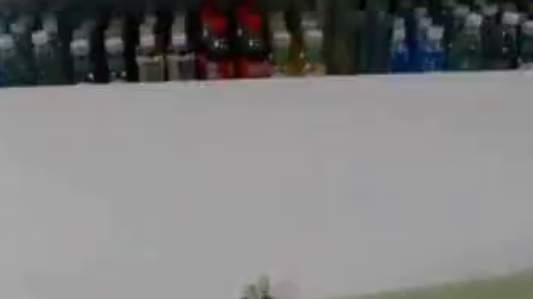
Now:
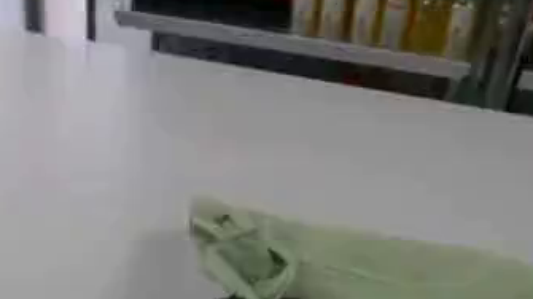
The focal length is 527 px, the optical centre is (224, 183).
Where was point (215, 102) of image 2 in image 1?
[31, 200]
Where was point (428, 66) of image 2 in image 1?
out of view
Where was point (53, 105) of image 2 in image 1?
out of view
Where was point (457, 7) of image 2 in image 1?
out of view
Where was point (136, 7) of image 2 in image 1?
out of view
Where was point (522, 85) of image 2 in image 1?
out of view
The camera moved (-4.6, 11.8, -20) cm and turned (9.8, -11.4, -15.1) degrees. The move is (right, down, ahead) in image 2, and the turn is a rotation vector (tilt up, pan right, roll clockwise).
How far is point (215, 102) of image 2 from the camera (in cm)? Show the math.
Same point in image 1: (31, 200)
Lens distortion: small
Without the rotation = (31, 200) rotated by (-9.8, 11.4, 15.1) degrees = (131, 252)
Parallax in y = 252 - 102 = 150 px
Pixels from centre = 252 - 183 = 69 px
Depth = (focal length * move down - pixels from centre * move ahead) / parallax = (527 * 11.8 - 69 * (-20)) / 150 = (6218.6 - (-1380)) / 150 = 7598.6 / 150 = 50.7 cm
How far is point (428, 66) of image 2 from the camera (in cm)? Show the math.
Same point in image 1: out of view, so can't triangulate
Depth by eye ≈ 122.5 cm
